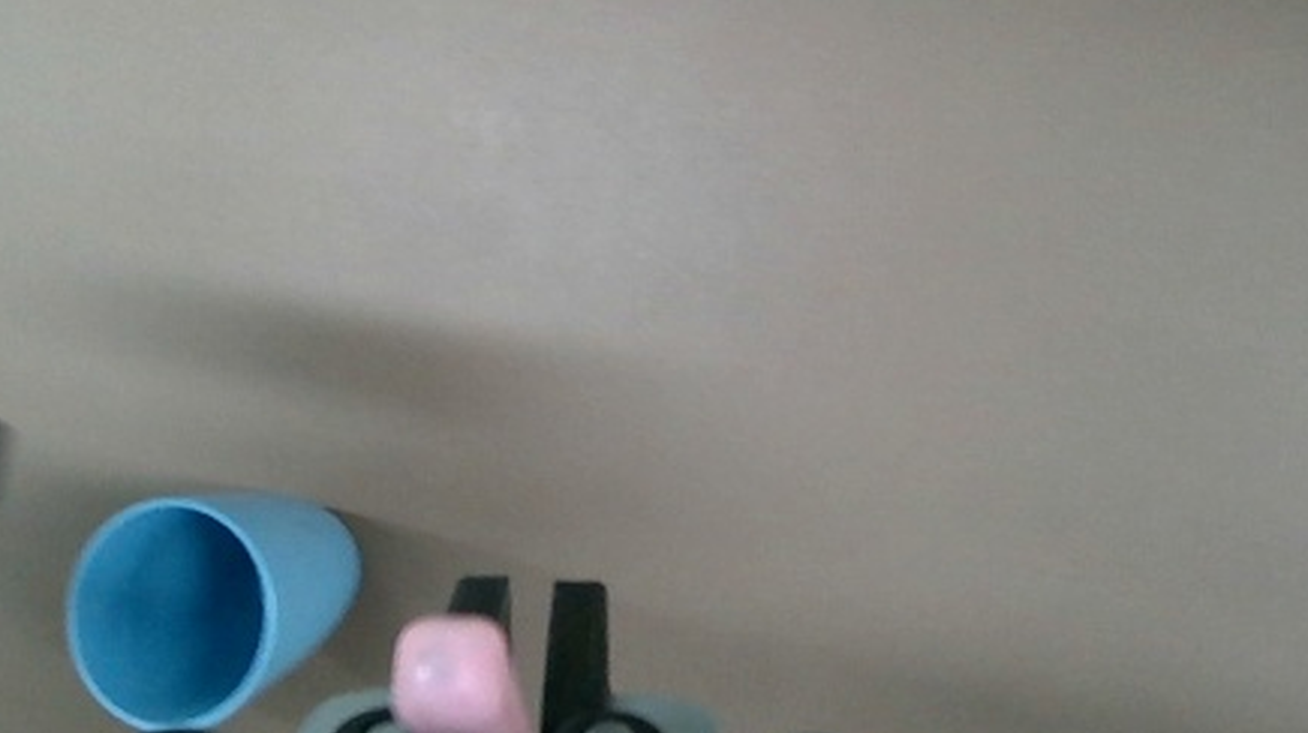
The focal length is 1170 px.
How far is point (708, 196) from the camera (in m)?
0.486
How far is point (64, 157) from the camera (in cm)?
54.6
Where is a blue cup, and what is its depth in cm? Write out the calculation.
Position in the image: (202, 611)
Endpoints: (64, 619), (349, 604)
Size in the image = √((349 − 64)² + (619 − 604)²) = 285 px
Physical size ≈ 11.0 cm
Distance = focal length × physical size / size in the image = 1170 × 11.0 / 285 = 45.2 cm
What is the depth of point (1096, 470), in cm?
44.5
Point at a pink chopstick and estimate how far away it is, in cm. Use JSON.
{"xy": [458, 701], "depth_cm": 11.0}
